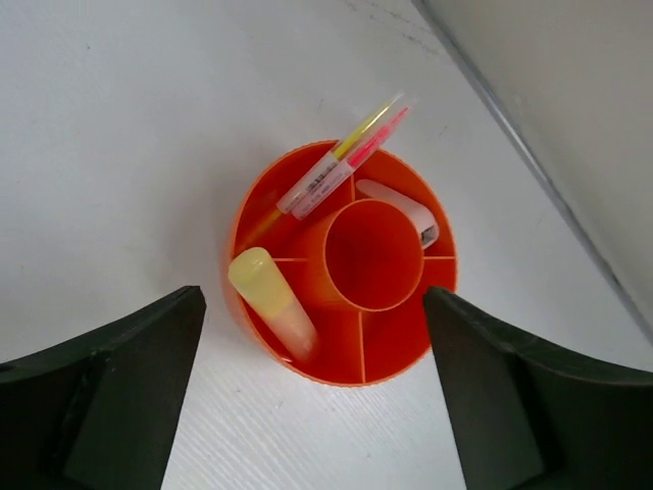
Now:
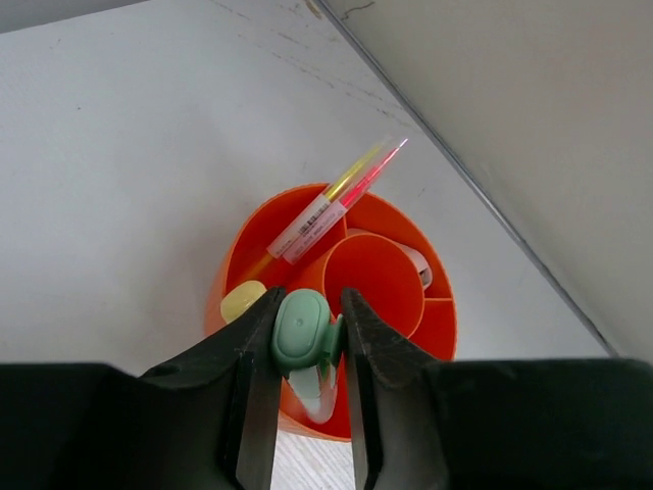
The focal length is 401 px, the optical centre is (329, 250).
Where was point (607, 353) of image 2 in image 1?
[617, 297]
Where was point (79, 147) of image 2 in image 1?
[93, 92]
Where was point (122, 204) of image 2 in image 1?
[140, 151]
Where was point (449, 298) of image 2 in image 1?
[451, 256]
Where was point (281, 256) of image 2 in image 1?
[289, 212]
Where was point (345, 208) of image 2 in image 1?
[352, 168]
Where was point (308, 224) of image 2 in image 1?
[316, 182]
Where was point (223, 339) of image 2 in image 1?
on the gripper
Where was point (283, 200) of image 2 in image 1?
[291, 159]
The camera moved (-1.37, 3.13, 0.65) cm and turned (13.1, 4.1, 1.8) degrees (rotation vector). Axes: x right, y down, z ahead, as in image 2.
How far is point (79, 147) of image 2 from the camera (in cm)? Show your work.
In image 1: (93, 92)
Lens distortion: small
With the camera's turn undone = (93, 92) rotated by (-13.1, -4.1, -1.8) degrees = (65, 194)
Parallax in y = 194 - 147 = 47 px
Pixels from centre = 194 - 250 = -56 px
Depth = (focal length × move down - pixels from centre × move ahead) / parallax = (401 × 3.13 - (-56) × 0.65) / 47 = (1255.13 - (-36.4)) / 47 = 1291.53 / 47 = 27.5 cm
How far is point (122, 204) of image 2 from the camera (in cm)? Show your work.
In image 1: (140, 151)
Lens distortion: small
With the camera's turn undone = (140, 151) rotated by (-13.1, -4.1, -1.8) degrees = (108, 249)
Parallax in y = 249 - 204 = 45 px
Pixels from centre = 249 - 250 = -1 px
Depth = (focal length × move down - pixels from centre × move ahead) / parallax = (401 × 3.13 - (-1) × 0.65) / 45 = (1255.13 - (-0.65)) / 45 = 1255.78 / 45 = 27.9 cm
